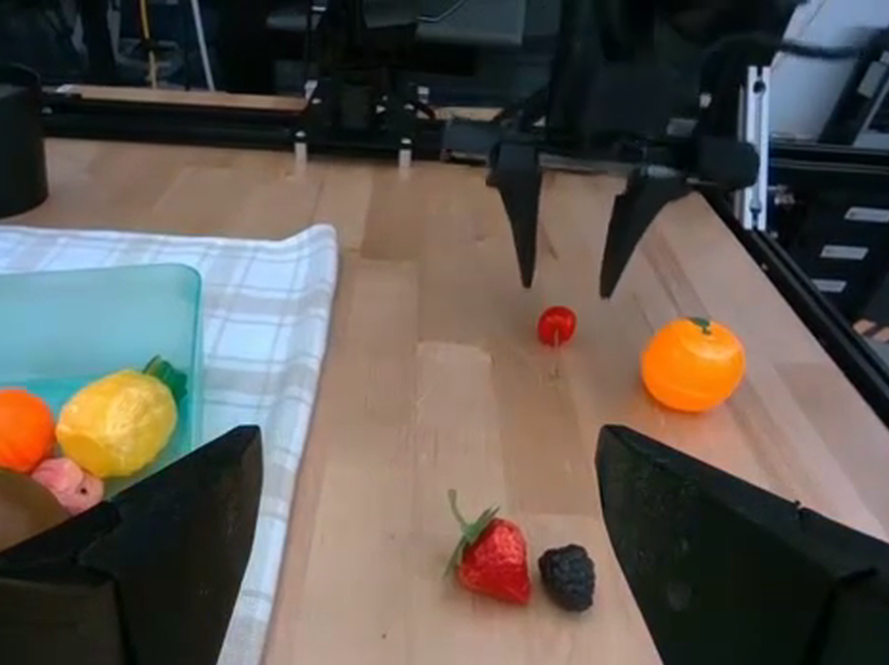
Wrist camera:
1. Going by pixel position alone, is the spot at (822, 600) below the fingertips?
Yes.
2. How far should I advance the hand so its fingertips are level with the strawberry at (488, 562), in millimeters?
Approx. 117 millimeters.
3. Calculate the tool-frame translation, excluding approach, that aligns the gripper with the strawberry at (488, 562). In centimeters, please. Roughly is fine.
Right 4 centimeters, down 12 centimeters.
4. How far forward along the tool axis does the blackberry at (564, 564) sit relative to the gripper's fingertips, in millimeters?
Approx. 123 millimeters.
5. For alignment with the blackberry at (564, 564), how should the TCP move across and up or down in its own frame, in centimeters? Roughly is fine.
Right 7 centimeters, down 12 centimeters.
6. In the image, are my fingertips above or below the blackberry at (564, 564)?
Above.
